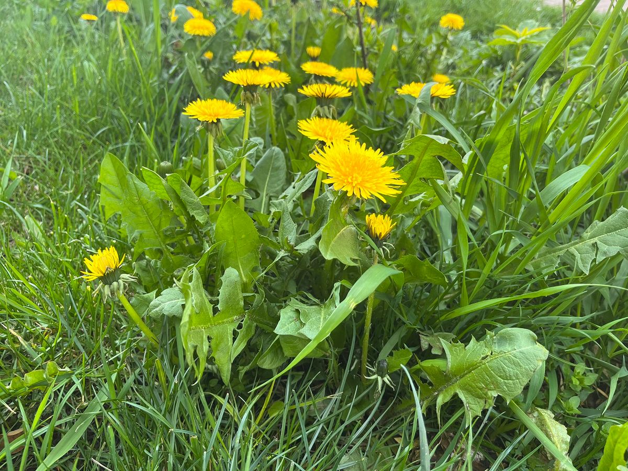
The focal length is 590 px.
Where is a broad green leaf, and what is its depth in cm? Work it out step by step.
Position in the image: (486, 370)
Edge pixels: (426, 397), (540, 345)
Size in pixels = sqrt((540 - 426)^2 + (397 - 345)^2) = 125 px
Physical size ≈ 6.5 cm
Depth = focal length * physical size / size in pixels = 590 * 6.5 / 125 = 30.7 cm
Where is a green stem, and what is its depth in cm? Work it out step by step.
Position in the image: (367, 326)
Edge pixels: (362, 381), (376, 251)
Size in pixels = sqrt((376 - 362)^2 + (381 - 251)^2) = 131 px
Physical size ≈ 7.1 cm
Depth = focal length * physical size / size in pixels = 590 * 7.1 / 131 = 32.0 cm
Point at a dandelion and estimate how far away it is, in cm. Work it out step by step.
Position in the image: (113, 282)
Edge pixels: (94, 254), (155, 345)
Size in pixels = sqrt((155 - 94)^2 + (345 - 254)^2) = 110 px
Physical size ≈ 5.9 cm
Depth = focal length * physical size / size in pixels = 590 * 5.9 / 110 = 31.6 cm
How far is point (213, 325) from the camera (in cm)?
31.8
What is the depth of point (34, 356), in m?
0.340
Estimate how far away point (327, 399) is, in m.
0.347
